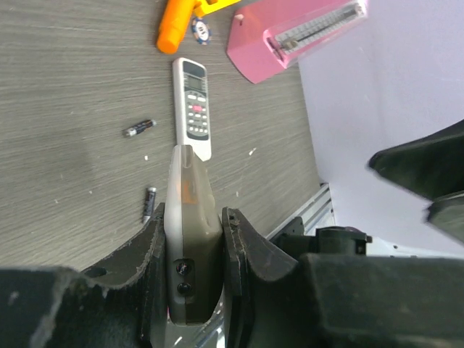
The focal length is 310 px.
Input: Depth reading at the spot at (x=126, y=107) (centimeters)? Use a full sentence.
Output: The camera's distance to the spot at (x=126, y=107) comes out to 34.0 cm.
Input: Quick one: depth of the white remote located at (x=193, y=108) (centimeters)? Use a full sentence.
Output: The depth at the white remote located at (x=193, y=108) is 40.8 cm.
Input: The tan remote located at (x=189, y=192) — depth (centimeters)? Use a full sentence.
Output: In this image, the depth of the tan remote located at (x=189, y=192) is roughly 12.3 cm.
